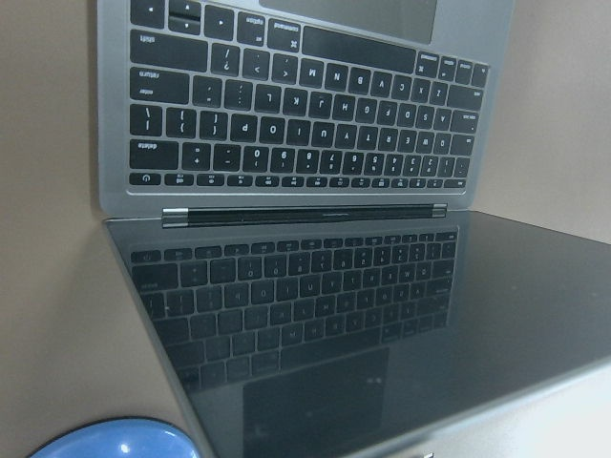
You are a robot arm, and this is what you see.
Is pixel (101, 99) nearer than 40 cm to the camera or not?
yes

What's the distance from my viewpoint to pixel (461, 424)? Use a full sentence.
The camera sees pixel (461, 424) at a depth of 11.4 cm.

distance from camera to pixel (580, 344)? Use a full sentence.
From the lens, pixel (580, 344) is about 15.8 cm away.

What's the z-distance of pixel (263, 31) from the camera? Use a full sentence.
Pixel (263, 31) has a depth from the camera of 26.0 cm.

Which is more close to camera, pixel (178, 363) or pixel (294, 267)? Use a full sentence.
Weighing pixel (178, 363) against pixel (294, 267) for camera distance, the nearer is pixel (178, 363).

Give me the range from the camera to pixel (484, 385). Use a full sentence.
Measured from the camera, pixel (484, 385) is 12.9 cm away.

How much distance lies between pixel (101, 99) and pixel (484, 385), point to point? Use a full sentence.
Between pixel (101, 99) and pixel (484, 385), the distance is 21.9 cm.

